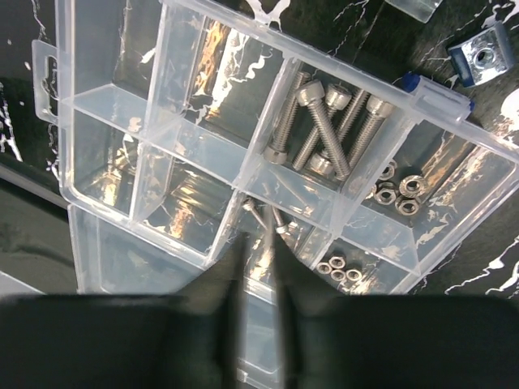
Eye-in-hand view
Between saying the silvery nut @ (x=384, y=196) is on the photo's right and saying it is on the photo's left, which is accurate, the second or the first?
the first
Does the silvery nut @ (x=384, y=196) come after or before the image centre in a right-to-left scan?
before
